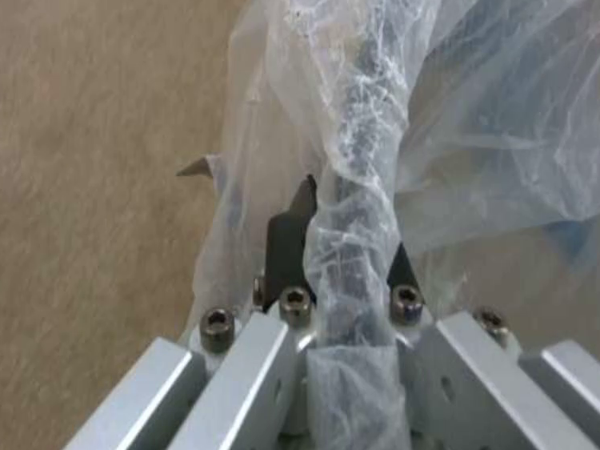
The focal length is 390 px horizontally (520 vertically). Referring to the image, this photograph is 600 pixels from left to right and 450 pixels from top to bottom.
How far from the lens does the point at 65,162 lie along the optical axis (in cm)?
35.5

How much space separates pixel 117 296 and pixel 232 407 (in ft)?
1.028

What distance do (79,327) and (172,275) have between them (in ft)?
0.277

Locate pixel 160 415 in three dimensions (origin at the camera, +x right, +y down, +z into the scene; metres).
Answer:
(-0.027, 0.028, 0.075)

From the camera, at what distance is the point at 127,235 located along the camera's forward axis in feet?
1.182

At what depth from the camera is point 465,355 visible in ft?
0.266

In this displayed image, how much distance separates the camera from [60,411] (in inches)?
12.24

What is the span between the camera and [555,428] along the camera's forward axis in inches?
2.60

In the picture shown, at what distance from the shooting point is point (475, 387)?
0.254 ft

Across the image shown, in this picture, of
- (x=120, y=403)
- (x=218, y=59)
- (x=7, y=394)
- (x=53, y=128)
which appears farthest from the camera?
(x=218, y=59)

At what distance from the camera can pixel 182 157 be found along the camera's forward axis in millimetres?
396

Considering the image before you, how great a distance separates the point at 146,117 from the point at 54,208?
4.30 inches

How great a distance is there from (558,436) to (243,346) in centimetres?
5.9

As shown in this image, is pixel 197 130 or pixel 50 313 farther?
pixel 197 130

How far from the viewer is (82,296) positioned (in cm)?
33.6

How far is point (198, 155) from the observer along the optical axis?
40.3cm

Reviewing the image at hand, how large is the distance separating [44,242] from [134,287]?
0.082m

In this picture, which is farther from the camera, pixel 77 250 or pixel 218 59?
pixel 218 59

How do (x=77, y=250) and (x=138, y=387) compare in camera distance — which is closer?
(x=138, y=387)

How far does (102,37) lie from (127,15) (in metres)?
0.034

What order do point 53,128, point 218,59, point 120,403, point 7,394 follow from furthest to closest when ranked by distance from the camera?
1. point 218,59
2. point 53,128
3. point 7,394
4. point 120,403

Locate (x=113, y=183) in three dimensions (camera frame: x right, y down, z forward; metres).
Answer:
(-0.180, -0.030, 0.366)

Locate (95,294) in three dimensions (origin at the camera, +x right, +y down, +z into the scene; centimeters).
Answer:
(-18.2, 4.6, 33.9)
